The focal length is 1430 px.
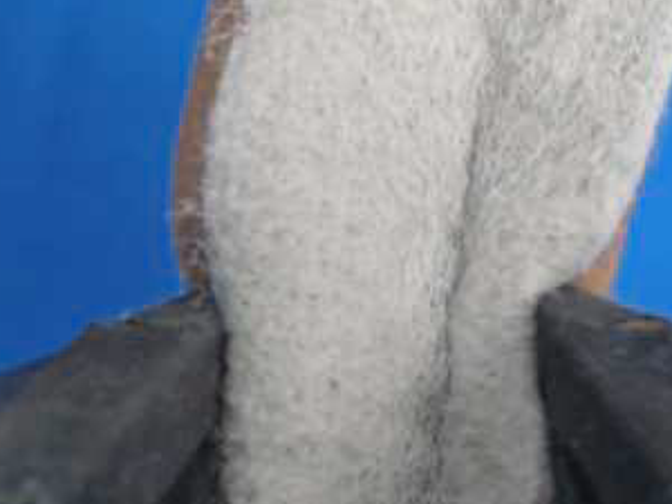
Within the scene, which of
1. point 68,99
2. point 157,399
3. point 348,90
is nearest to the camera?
point 157,399

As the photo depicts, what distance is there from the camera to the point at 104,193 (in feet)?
0.89

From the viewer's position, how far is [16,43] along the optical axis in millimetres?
276

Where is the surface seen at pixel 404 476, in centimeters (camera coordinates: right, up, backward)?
(0.7, -2.3, -14.8)

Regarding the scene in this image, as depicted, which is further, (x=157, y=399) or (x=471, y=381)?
(x=471, y=381)

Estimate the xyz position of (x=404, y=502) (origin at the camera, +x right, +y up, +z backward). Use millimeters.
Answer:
(7, -26, -149)

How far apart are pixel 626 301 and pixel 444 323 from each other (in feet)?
0.39

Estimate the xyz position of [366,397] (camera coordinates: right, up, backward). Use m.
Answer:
(0.003, -0.015, -0.146)

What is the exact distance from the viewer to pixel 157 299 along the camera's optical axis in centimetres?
26.7

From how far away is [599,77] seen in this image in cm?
14.4

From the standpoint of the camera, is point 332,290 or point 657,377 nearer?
point 657,377

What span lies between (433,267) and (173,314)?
0.088 feet

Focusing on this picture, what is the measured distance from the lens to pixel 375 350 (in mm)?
145

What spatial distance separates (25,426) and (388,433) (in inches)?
1.91

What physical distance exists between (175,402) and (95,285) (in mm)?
149

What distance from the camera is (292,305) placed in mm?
143

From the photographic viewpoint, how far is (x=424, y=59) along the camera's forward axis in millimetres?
142

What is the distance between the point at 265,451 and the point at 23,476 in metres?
0.05

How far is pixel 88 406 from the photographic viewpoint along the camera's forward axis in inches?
4.52

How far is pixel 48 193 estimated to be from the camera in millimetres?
272

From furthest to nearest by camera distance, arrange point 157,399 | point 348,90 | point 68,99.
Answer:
point 68,99 > point 348,90 > point 157,399

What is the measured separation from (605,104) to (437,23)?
0.063 ft

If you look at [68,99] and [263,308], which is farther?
[68,99]
